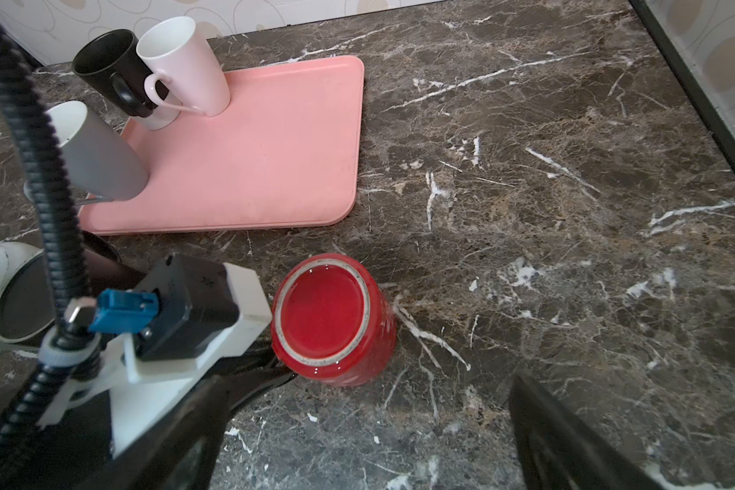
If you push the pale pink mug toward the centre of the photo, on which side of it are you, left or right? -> left
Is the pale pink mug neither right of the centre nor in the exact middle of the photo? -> yes
